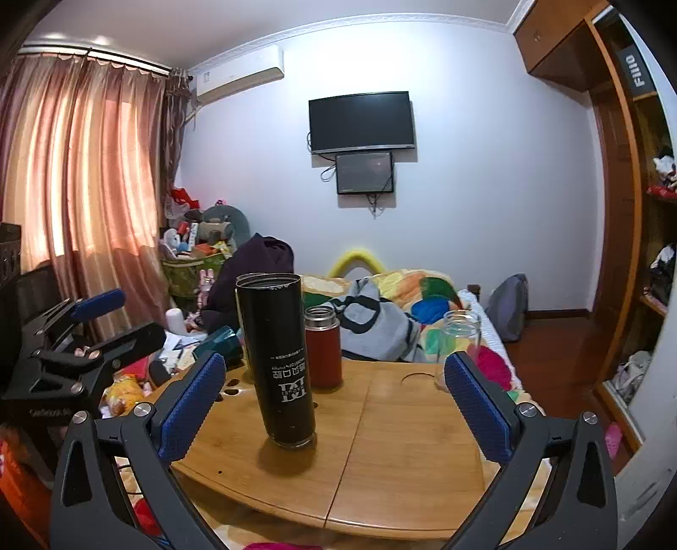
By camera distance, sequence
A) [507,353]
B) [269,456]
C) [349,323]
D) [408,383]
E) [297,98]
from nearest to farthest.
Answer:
1. [269,456]
2. [408,383]
3. [349,323]
4. [507,353]
5. [297,98]

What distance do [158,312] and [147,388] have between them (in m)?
1.27

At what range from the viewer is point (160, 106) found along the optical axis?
5.172ft

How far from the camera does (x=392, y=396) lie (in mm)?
370

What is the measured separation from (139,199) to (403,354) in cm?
210.8

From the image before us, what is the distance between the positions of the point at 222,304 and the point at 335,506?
1092 millimetres

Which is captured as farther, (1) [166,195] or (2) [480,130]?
(1) [166,195]

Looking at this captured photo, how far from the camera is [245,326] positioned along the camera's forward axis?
0.775 feet

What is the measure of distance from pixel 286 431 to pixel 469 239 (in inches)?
71.90

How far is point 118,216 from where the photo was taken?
1.40 meters

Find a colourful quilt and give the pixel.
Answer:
(405, 305)

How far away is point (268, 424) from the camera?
259 mm

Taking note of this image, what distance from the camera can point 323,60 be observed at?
151.1 centimetres

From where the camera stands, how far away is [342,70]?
1.51m

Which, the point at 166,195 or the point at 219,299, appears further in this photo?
the point at 166,195

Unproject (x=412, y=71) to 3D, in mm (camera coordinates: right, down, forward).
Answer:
(590, -1543, 1396)

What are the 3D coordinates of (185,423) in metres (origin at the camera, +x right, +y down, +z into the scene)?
(-0.051, 0.049, 0.070)

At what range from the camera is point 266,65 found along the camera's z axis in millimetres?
1485
